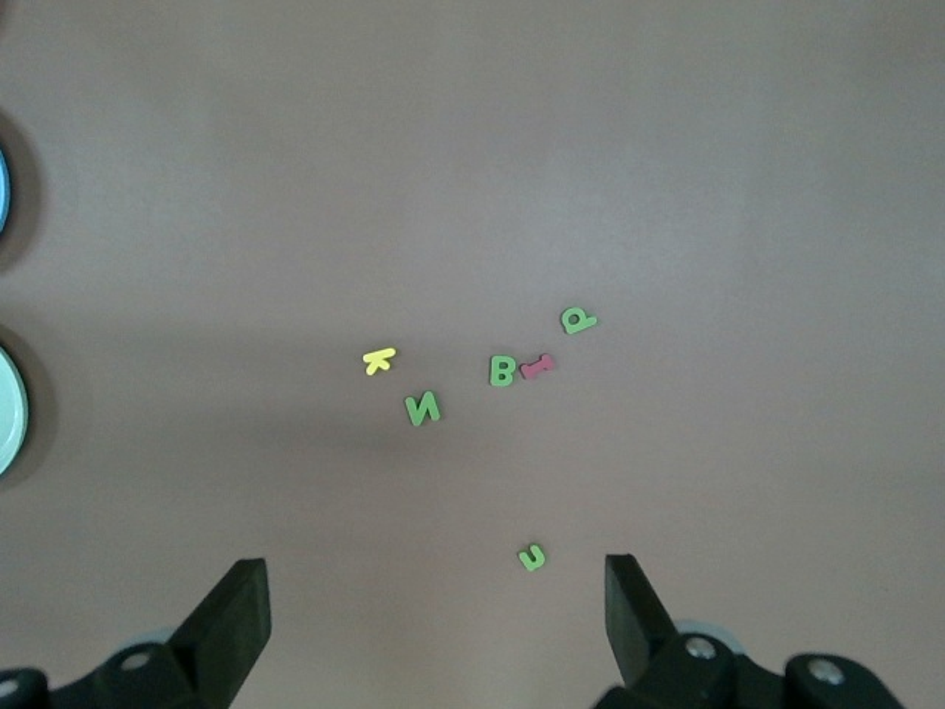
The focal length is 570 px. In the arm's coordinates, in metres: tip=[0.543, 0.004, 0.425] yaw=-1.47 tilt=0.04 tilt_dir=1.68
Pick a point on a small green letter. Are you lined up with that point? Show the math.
Small green letter: at (504, 365)
Going straight down, the gripper lands at: (479, 366)
Gap right in the image ≈ 0.025 m
Gap up in the image ≈ 0.001 m
Image right, in the arm's axes = (cos(yaw), sin(yaw)) = (cos(-1.47), sin(-1.47)) = (0.101, -0.995)
Image up, in the arm's axes = (-sin(yaw), cos(yaw)) = (0.995, 0.101)
Move = gap right × image right + gap up × image up = 0.025 × (0.101, -0.995) + 0.001 × (0.995, 0.101) = (0.004, -0.025) m
New position = tip + move = (0.543, 0.004) + (0.004, -0.025) = (0.547, -0.021) m
Distance to move = √(0.004² + (-0.025)²) = 0.025 m
Lined up (within 0.02 m)? 0.025 ≥ 0.02, so no
